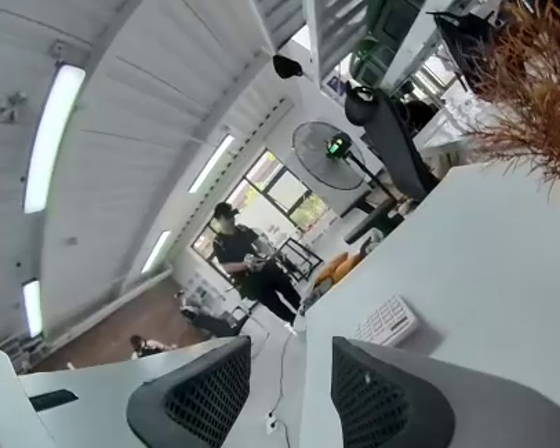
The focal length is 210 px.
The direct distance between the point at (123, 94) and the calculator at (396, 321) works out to 2547 millimetres.
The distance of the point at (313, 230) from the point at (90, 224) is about 3895 millimetres.
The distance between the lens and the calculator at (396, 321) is 279 millimetres.
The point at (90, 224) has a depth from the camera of 2301 millimetres.
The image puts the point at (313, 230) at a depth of 4353 millimetres.
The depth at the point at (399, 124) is 664 millimetres.
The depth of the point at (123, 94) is 1576 millimetres.
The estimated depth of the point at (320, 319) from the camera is 533 millimetres.
